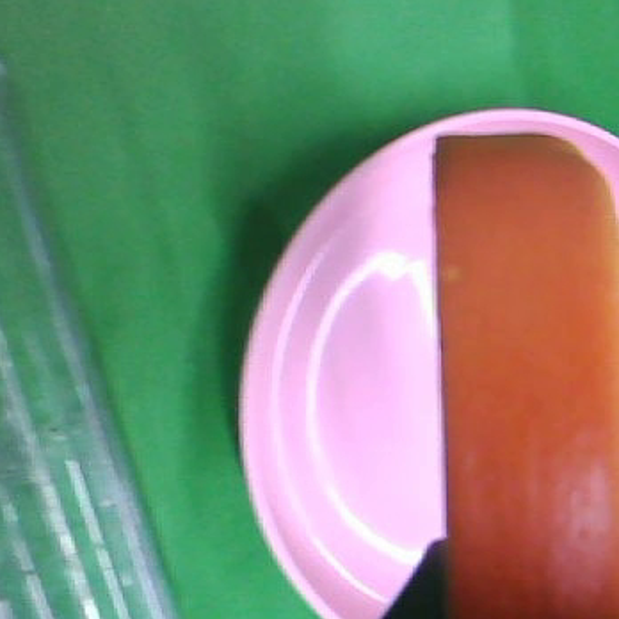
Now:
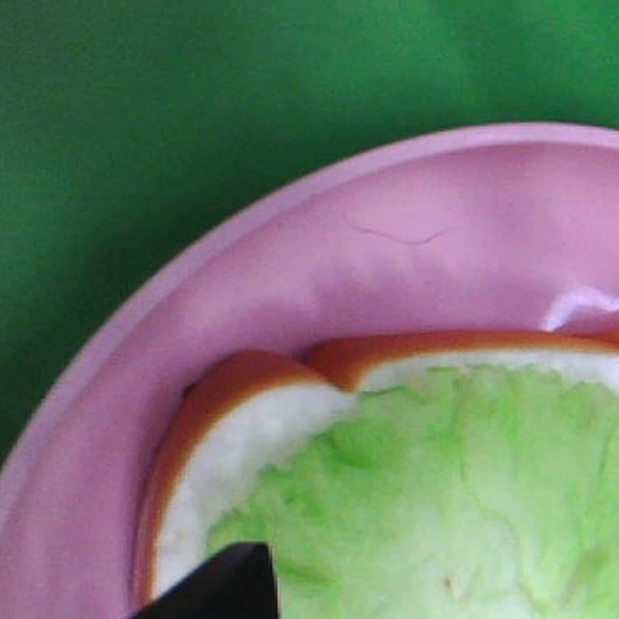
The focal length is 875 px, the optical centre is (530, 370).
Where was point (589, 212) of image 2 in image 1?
hidden
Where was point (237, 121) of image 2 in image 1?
[410, 86]
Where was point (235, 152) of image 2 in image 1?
[406, 101]
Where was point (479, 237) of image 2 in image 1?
hidden
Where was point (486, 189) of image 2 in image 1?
hidden
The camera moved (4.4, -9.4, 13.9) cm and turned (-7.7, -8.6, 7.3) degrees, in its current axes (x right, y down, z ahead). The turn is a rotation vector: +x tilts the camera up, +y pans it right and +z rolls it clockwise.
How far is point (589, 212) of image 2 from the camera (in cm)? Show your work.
Same point in image 1: hidden, so can't triangulate
Depth by eye ≈ 18.6 cm
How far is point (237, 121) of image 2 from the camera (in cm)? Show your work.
Same point in image 1: (410, 86)
Lens distortion: small
Corrected for the turn = (410, 86) rotated by (7.7, 8.6, -7.3) degrees = (495, -36)
Disparity in x = 495 − 237 = 258 px
Pixels from centre = 495 − 530 = -35 px
Depth = (focal length × move right − pixels from centre × move ahead) / disparity = (875 × 4.4 − (-35) × 13.9) / 258 = (3850 − (-486.5)) / 258 = 4336.5 / 258 = 16.8 cm
